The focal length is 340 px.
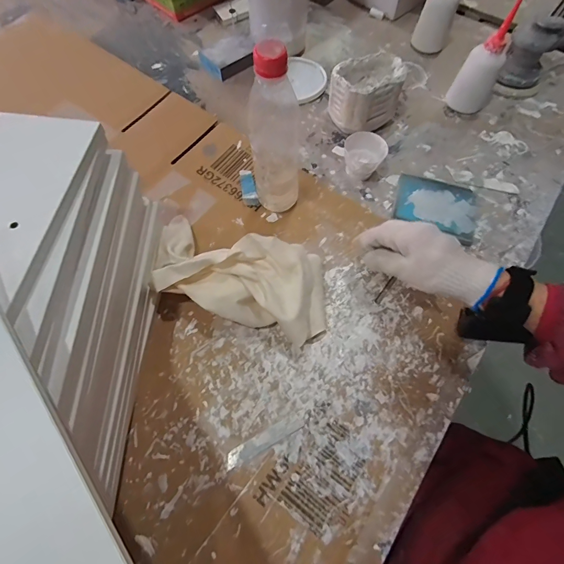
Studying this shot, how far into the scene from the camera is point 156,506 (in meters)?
0.350

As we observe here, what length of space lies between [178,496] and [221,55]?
0.702 meters

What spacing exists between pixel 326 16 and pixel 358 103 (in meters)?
0.351

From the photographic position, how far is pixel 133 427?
1.264ft

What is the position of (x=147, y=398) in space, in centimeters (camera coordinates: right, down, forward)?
(-15.8, 13.7, 39.7)

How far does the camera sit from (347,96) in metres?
0.515

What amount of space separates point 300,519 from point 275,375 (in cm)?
14.8

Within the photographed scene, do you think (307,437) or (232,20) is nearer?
(307,437)

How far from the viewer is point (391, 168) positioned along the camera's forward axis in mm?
561

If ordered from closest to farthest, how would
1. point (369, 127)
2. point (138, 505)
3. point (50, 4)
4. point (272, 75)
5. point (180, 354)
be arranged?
point (272, 75) → point (138, 505) → point (180, 354) → point (369, 127) → point (50, 4)

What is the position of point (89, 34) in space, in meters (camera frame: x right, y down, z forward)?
(-0.387, -0.498, 0.681)

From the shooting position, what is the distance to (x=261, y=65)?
0.314m

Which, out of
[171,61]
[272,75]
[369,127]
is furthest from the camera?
[171,61]

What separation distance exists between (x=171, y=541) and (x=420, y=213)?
504mm

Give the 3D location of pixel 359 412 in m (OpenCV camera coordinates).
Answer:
(0.090, 0.151, 0.392)

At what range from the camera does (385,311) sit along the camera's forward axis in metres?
0.441

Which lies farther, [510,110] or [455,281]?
[510,110]

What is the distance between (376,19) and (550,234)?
126.0cm

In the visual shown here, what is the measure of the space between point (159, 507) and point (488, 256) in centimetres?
51.7

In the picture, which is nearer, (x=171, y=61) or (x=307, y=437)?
(x=307, y=437)

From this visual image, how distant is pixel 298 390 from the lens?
0.403m

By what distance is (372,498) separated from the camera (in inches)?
14.01

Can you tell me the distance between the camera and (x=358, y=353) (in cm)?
42.0
